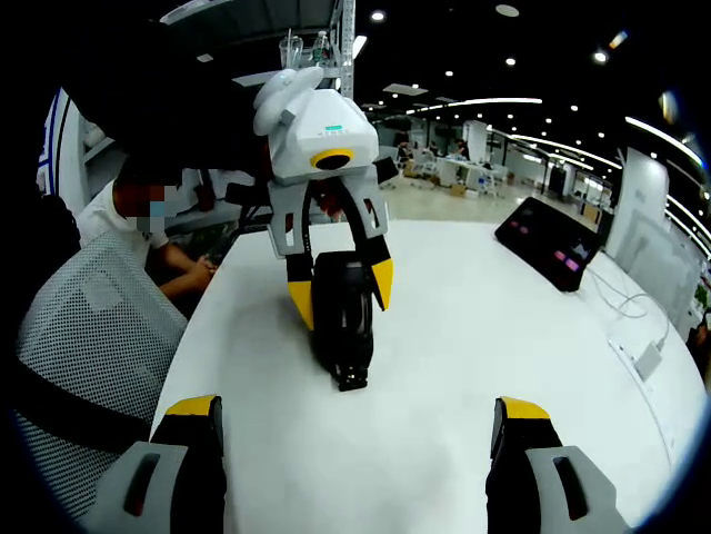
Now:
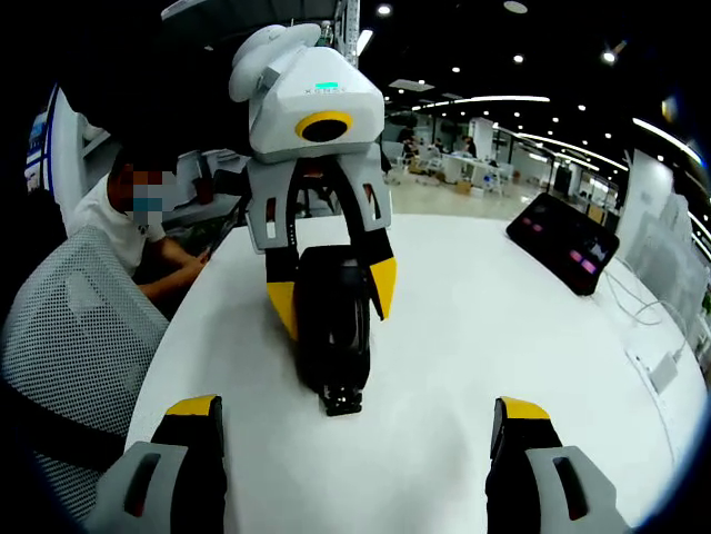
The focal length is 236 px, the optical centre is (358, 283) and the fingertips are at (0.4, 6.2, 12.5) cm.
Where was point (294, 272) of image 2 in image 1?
[310, 273]
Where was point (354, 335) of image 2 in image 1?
[361, 322]
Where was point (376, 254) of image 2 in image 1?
[376, 256]
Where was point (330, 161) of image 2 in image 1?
[336, 182]
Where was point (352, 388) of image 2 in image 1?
[359, 367]
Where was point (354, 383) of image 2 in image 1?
[361, 362]
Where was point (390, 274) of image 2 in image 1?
[388, 272]
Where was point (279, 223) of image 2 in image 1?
[296, 233]
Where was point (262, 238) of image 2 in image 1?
[283, 246]
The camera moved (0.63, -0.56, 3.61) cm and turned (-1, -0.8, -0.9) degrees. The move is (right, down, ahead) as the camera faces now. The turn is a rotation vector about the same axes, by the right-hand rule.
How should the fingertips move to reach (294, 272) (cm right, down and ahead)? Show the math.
Same point in image 1: (310, 273)
Lens distortion: small
With the camera's turn undone = (310, 273) rotated by (1, 0.8, 0.9) degrees = (314, 268)
Shift in x = 314 - 294 = 20 px
Pixels from centre = 314 - 358 = -44 px
Depth = (focal length × move right - pixels from centre × move ahead) / shift = (236 × 0.63 - (-44) × 3.61) / 20 = (148.68 - (-158.84)) / 20 = 307.52 / 20 = 15.4 cm
Right of the camera = (x - centre x) × depth / focal length = (294 - 358) × 15.4 / 236 = -4.2 cm
Down from the camera = (y - centre y) × depth / focal length = (272 - 283) × 15.4 / 236 = -0.7 cm
From the fingertips = (right, down, depth) - fingertips = (-4.2, -0.7, 15.4) - (0.4, 6.2, 12.5) = (-4.6, -6.9, 2.9) cm
Between the fingers? no
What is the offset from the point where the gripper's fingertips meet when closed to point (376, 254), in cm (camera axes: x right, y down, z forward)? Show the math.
Same point in image 1: (376, 256)
Lens distortion: small
With the camera's turn undone = (376, 256) rotated by (1, 0.8, 0.9) degrees = (380, 252)
Shift in x = 380 - 376 = 4 px, too small to triangulate
Depth by eye ≈ 16.8 cm
Right of the camera = (x - centre x) × depth / focal length = (376 - 358) × 16.8 / 236 = 1.3 cm
Down from the camera = (y - centre y) × depth / focal length = (254 - 283) × 16.8 / 236 = -2.1 cm
From the fingertips = (right, down, depth) - fingertips = (1.3, -2.1, 16.8) - (0.4, 6.2, 12.5) = (0.9, -8.3, 4.3) cm
Between the fingers? no
